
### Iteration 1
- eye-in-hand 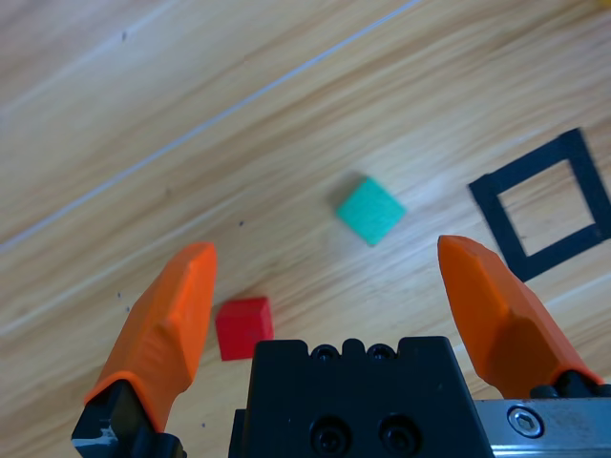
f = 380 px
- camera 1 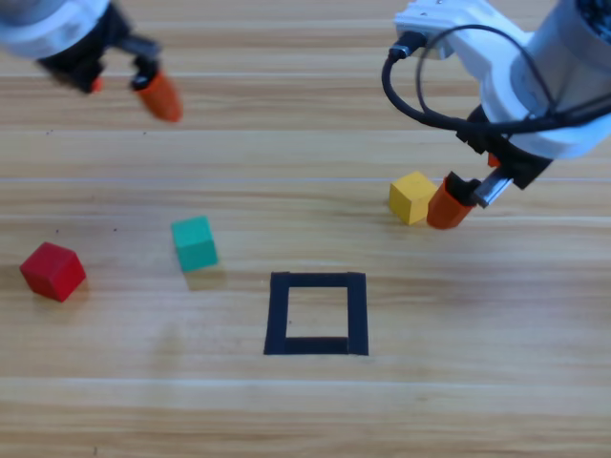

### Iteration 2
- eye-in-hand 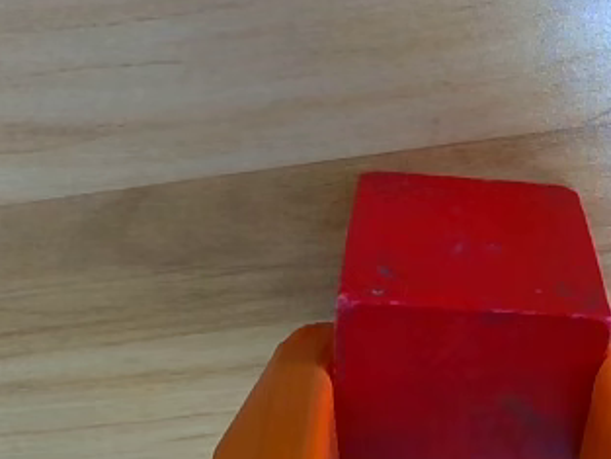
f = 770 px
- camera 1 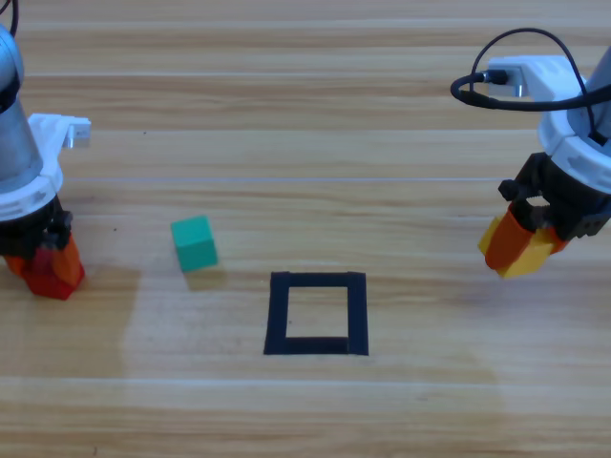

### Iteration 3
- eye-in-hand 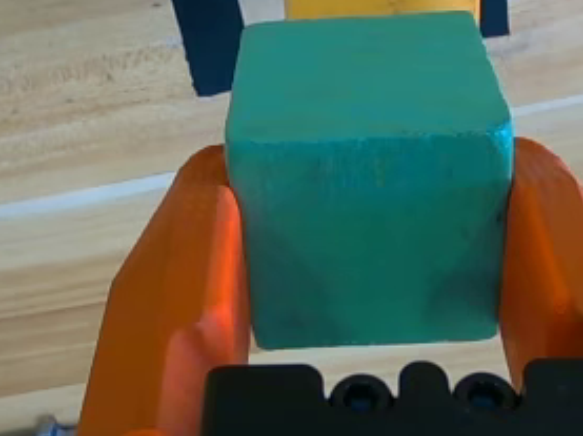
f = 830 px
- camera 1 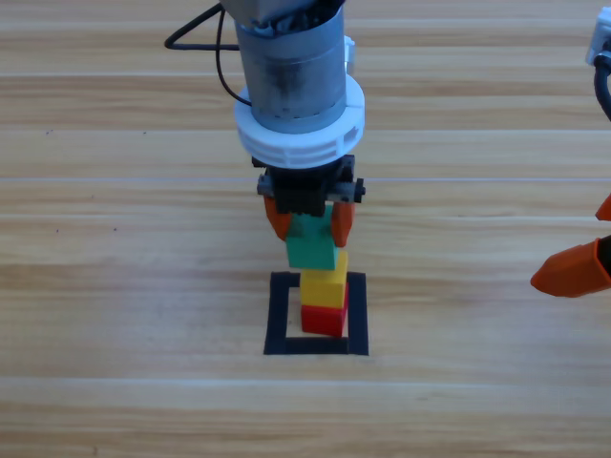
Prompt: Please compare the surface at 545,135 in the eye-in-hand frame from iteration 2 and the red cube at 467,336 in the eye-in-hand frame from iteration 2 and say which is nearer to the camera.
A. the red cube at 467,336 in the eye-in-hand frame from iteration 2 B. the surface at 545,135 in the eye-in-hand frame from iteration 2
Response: A. the red cube at 467,336 in the eye-in-hand frame from iteration 2

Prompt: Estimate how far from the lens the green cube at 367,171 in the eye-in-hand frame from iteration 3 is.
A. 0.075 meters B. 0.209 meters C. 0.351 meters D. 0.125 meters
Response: D. 0.125 meters

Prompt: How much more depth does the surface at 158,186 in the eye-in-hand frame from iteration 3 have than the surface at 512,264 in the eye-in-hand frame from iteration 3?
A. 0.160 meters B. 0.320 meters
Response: A. 0.160 meters

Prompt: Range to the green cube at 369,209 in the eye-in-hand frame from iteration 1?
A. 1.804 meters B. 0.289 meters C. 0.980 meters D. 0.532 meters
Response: B. 0.289 meters

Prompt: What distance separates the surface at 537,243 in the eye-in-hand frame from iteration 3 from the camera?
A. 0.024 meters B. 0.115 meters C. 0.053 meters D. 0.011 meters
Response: B. 0.115 meters

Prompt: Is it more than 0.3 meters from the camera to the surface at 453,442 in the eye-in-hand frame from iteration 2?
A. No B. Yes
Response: A. No

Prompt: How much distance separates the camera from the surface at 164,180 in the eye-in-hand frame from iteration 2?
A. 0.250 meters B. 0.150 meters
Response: B. 0.150 meters

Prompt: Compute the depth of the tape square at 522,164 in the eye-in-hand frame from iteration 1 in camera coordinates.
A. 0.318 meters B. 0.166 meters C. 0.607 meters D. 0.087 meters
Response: A. 0.318 meters

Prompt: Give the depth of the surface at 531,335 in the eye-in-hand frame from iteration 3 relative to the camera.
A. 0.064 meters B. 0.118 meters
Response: B. 0.118 meters

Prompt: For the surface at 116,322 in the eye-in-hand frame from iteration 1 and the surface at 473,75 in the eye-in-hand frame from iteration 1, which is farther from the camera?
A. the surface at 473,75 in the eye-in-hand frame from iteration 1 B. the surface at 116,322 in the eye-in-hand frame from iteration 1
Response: B. the surface at 116,322 in the eye-in-hand frame from iteration 1

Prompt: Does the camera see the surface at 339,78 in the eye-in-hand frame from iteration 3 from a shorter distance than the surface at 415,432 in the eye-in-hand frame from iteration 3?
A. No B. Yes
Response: A. No

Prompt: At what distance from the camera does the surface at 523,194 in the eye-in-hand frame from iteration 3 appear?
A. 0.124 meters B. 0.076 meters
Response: A. 0.124 meters

